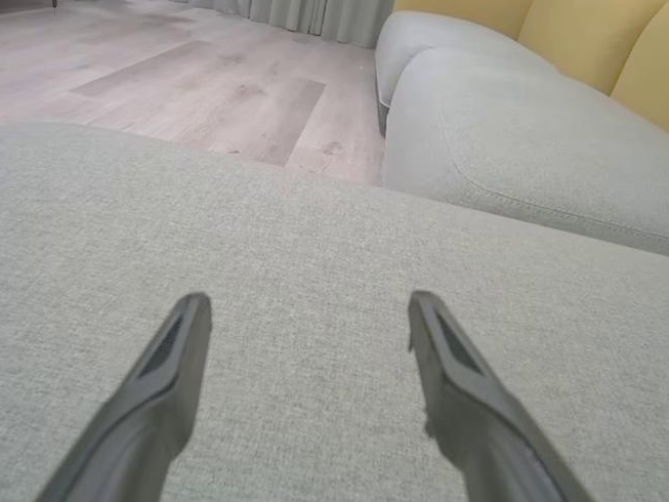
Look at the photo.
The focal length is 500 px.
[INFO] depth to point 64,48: 6.2 feet
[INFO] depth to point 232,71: 7.0 feet
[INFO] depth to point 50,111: 4.4 feet
